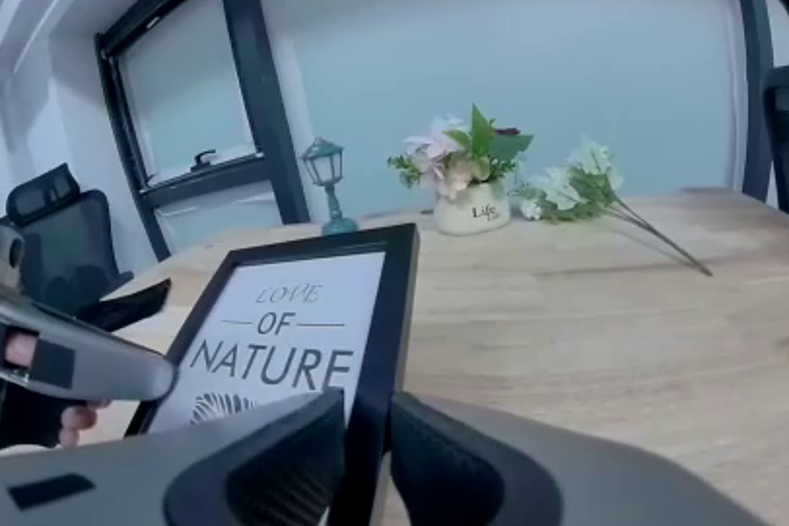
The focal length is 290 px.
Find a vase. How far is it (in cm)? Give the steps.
Location: (482, 208)
Endpoints: (434, 217), (507, 202)
Size in the image = √((507 − 434)² + (217 − 202)²) = 75 px
Real size ≈ 11.7 cm
Depth = focal length × real size / size in the image = 290 × 11.7 / 75 = 45.2 cm
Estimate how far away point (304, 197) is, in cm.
104.8
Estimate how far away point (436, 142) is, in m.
0.382
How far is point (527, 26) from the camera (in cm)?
64.9
